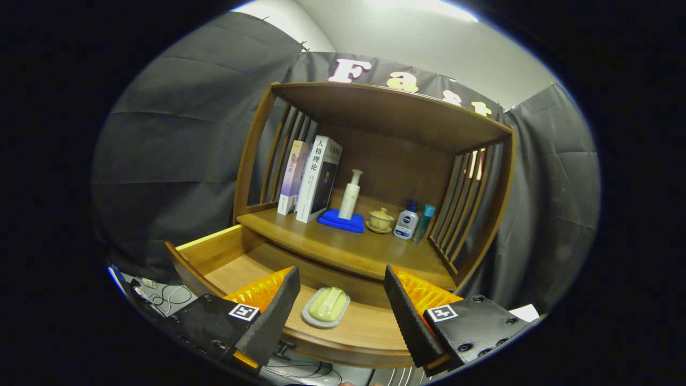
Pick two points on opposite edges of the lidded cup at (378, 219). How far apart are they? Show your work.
Physical size ≈ 8.5 cm
Opposite edges: (368, 217), (394, 224)
Size in pixels = √((394 - 368)² + (224 - 217)²) = 27 px
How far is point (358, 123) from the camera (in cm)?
52.1
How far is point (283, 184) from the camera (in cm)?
46.3
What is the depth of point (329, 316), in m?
0.236
